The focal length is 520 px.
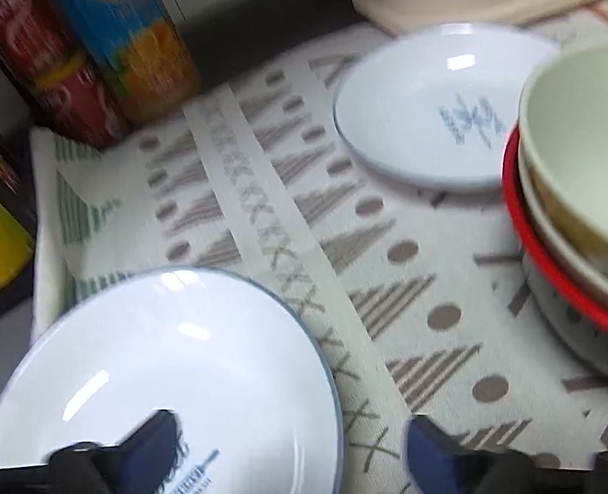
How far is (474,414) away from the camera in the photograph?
222 millimetres

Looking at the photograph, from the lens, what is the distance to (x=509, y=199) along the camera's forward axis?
0.642 feet

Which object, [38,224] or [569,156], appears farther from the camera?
[38,224]

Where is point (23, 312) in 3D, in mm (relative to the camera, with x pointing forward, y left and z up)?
(367, 217, -47)

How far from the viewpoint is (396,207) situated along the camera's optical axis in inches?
12.28

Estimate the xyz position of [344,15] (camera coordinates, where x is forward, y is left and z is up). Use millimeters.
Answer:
(474, -40, 222)

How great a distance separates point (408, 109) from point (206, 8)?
261 millimetres

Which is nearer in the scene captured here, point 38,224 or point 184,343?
point 184,343

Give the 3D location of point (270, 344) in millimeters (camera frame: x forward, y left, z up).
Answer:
(248, 16, -46)

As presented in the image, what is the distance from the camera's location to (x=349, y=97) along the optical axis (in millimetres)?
349

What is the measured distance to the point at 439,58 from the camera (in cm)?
36.8

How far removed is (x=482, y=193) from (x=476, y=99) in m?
0.088

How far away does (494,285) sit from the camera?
10.26 inches

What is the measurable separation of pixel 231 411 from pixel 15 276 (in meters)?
0.219

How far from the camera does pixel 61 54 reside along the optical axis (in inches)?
15.94

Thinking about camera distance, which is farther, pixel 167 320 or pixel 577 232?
pixel 167 320

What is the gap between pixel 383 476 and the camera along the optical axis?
0.710 ft

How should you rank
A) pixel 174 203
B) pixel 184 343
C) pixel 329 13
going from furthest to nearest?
pixel 329 13 > pixel 174 203 > pixel 184 343

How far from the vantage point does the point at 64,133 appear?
44.5cm

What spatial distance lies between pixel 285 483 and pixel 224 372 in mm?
68

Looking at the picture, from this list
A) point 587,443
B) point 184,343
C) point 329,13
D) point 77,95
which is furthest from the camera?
point 329,13

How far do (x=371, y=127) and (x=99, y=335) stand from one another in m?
0.214

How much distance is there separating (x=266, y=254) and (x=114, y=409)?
128 millimetres
